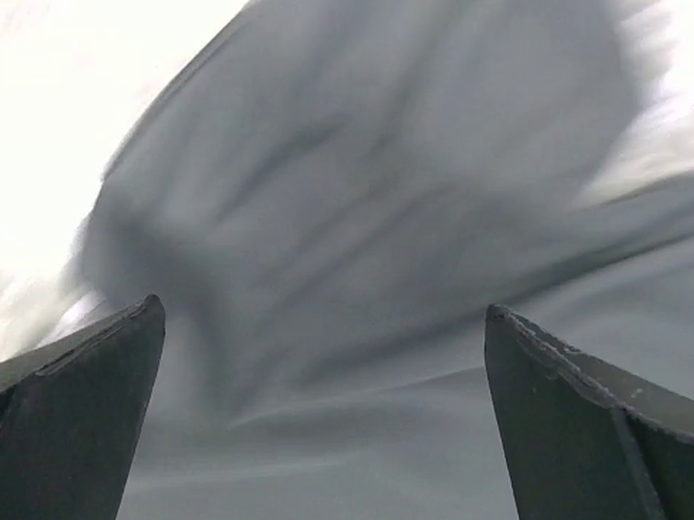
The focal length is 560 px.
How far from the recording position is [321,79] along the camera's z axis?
223 mm

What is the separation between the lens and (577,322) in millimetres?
283

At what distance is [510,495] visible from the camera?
31.3 cm

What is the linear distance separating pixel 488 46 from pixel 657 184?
111 millimetres

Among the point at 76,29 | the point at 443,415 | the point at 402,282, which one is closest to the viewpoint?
the point at 76,29

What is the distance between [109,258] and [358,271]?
4.20 inches

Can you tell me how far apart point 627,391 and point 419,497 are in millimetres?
238

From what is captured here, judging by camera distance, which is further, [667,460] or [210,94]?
[210,94]

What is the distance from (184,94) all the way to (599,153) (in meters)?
0.185

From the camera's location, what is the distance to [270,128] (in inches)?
8.90

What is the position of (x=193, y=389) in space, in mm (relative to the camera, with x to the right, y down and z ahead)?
(-71, 60, 257)

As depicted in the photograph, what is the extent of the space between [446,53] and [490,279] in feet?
0.347

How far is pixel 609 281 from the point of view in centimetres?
27.9

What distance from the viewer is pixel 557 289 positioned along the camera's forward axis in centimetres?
27.5

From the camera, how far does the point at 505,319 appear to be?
0.131 meters

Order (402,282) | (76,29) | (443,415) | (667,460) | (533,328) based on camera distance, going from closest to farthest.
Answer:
(667,460) < (533,328) < (76,29) < (402,282) < (443,415)

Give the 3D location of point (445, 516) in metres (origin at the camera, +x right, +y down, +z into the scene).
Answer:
(0.054, 0.142, 0.309)

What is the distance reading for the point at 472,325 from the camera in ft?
0.895

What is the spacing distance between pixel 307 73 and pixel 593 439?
7.04 inches

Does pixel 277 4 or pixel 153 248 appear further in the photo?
pixel 153 248

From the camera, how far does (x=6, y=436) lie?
0.082 metres

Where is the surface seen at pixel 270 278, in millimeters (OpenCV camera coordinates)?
(-34, 8, 247)

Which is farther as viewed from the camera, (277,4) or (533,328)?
(277,4)
